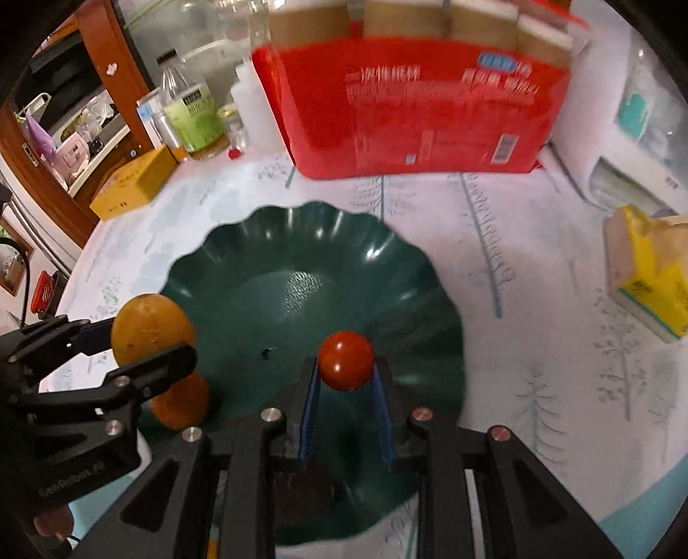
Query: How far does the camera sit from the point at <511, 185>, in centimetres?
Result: 22.0 cm or so.
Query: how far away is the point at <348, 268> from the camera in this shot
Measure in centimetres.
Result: The camera is 18.5 cm from the point at <348, 268>.
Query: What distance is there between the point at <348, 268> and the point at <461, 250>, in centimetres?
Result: The distance is about 9.1 cm.
